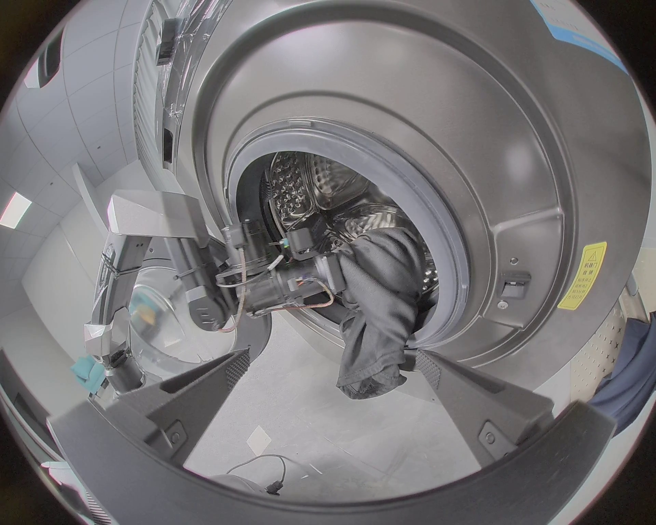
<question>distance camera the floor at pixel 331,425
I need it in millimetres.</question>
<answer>408</answer>
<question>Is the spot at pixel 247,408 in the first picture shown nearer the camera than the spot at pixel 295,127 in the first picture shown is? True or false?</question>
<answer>False</answer>
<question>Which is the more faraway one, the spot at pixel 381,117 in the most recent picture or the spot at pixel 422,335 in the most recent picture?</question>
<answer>spot at pixel 422,335 in the most recent picture</answer>
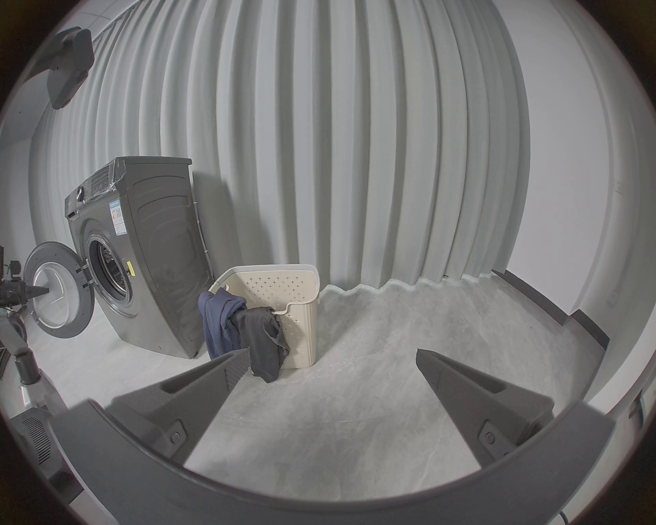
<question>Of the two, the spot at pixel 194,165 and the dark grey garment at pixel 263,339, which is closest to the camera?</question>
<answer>dark grey garment at pixel 263,339</answer>
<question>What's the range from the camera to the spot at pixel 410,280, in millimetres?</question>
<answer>1144</answer>
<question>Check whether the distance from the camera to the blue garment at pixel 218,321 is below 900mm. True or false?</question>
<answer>True</answer>
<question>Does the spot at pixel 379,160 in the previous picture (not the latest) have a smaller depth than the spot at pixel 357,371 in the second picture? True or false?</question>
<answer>True</answer>
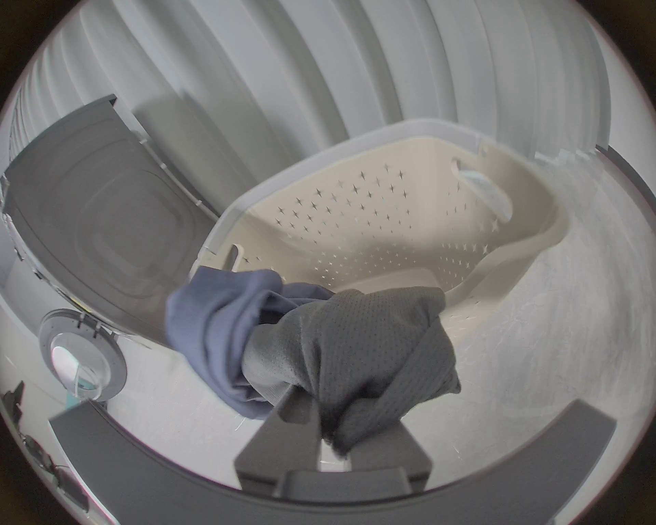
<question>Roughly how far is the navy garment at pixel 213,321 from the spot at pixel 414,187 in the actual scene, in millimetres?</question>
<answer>331</answer>
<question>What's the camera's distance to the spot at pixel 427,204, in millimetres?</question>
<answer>280</answer>
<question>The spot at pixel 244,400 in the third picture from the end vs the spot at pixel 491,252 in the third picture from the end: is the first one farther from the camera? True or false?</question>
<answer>True</answer>
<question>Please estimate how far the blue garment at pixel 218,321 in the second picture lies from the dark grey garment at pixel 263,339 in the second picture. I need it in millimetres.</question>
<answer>144</answer>
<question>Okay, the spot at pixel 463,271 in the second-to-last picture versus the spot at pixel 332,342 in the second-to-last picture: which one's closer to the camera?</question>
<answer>spot at pixel 332,342 in the second-to-last picture</answer>
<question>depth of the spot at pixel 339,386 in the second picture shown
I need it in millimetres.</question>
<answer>573</answer>
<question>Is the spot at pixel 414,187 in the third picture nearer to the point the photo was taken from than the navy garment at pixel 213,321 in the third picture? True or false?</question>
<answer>False</answer>
